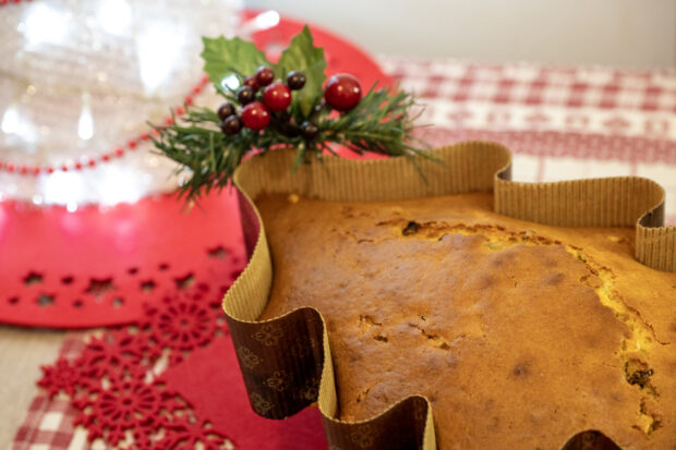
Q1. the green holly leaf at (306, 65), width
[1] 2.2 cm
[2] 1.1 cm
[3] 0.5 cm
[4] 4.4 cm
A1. 1

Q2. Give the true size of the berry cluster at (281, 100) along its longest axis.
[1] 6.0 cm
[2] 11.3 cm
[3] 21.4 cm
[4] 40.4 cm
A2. 1

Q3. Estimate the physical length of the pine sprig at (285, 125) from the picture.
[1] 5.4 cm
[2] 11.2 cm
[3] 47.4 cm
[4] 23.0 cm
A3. 2

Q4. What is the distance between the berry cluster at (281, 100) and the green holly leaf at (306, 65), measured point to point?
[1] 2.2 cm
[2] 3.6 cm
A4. 2

